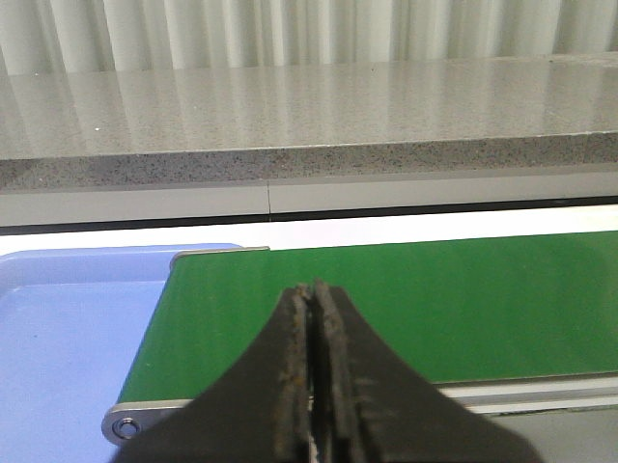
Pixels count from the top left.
1. Could you estimate how far the spot at pixel x=595, y=405 is from the camera?
(A) 15.7 inches (B) 10.2 inches (C) 24.2 inches (D) 6.6 inches
B
2. Is the spot at pixel x=363, y=300 at a shallower depth than the spot at pixel x=322, y=336?
(A) No (B) Yes
A
3. Can you tell me which is farther away, the spot at pixel x=350, y=366 or the spot at pixel x=570, y=400?
(A) the spot at pixel x=570, y=400 (B) the spot at pixel x=350, y=366
A
4. Could you tell me how far apart the spot at pixel x=570, y=400 and the spot at pixel x=322, y=336 really are?
(A) 13.1 inches (B) 8.9 inches
B
